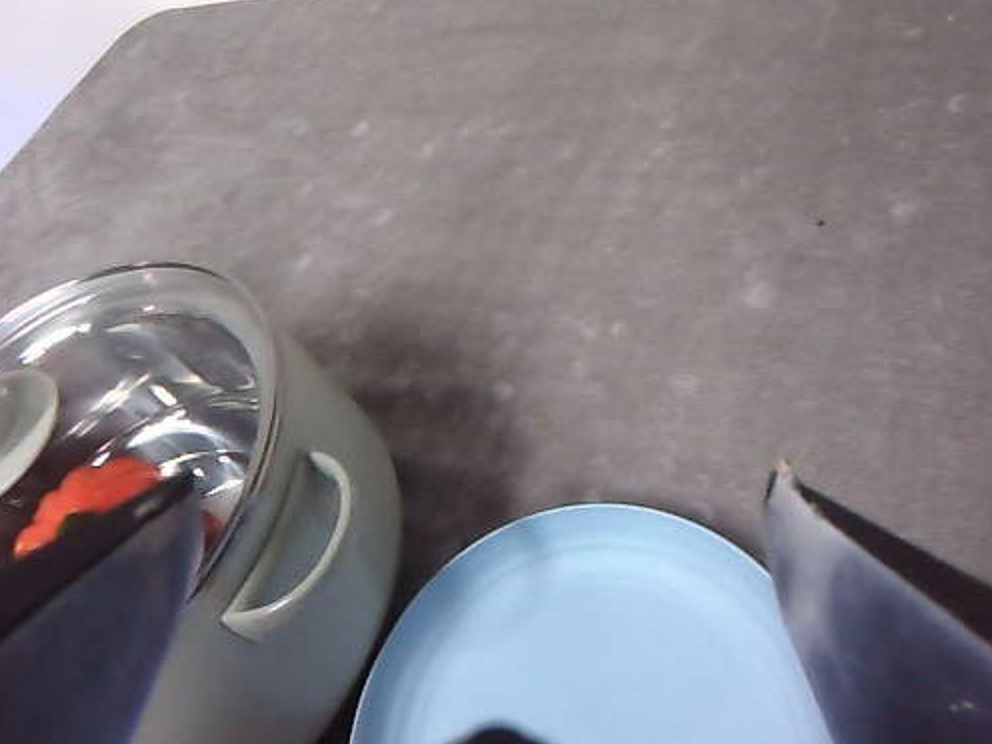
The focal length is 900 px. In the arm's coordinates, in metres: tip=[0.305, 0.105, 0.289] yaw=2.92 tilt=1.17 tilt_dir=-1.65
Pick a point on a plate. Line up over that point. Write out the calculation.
Plate: at (609, 645)
Going straight down, the gripper lands: below the picture
Gap right in the picture ≈ -0.031 m
Gap up in the picture ≈ 0.101 m
Picture right, in the arm's axes = (cos(yaw), sin(yaw)) = (cos(2.92), sin(2.92)) = (-0.976, 0.220)
Picture up, in the arm's axes = (-sin(yaw), cos(yaw)) = (-0.220, -0.976)
Move = gap right × picture right + gap up × picture up = -0.031 × (-0.976, 0.220) + 0.101 × (-0.220, -0.976) = (0.008, -0.105) m
Target = tip + move = (0.305, 0.105) + (0.008, -0.105) = (0.313, 0.000) m
Length of the move = √(0.008² + (-0.105)²) = 0.105 m
Lined up to begin with (within 0.02 m)? 0.105 ≥ 0.02, so no
